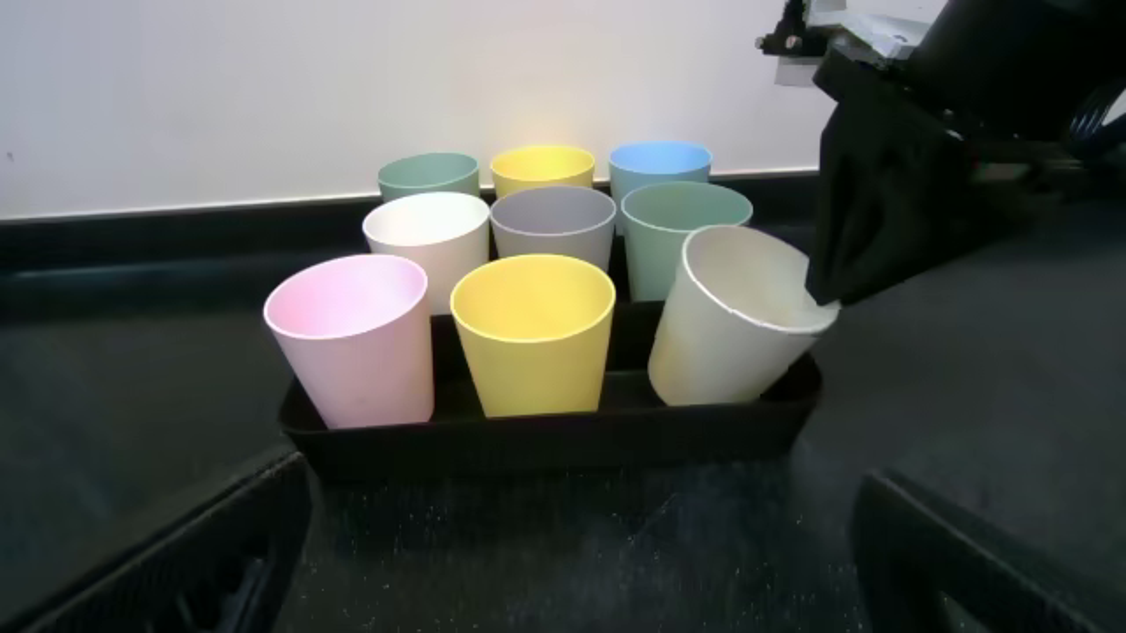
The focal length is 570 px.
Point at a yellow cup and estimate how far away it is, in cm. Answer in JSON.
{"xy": [533, 299], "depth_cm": 29.6}
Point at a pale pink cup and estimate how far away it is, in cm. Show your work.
Location: (345, 313)
Edges: (343, 258), (353, 426)
Apparent span = sqrt((353 - 343)^2 + (426 - 258)^2) = 168 px
True span: about 8.7 cm
Distance from the camera = focal length * true span / apparent span = 570 * 8.7 / 168 = 29.5 cm
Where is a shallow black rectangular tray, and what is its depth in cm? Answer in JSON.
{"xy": [639, 431], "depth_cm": 26.7}
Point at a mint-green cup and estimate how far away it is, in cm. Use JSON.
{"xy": [671, 210], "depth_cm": 36.1}
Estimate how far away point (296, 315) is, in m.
0.278
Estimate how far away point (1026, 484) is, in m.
0.266
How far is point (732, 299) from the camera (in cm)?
28.6
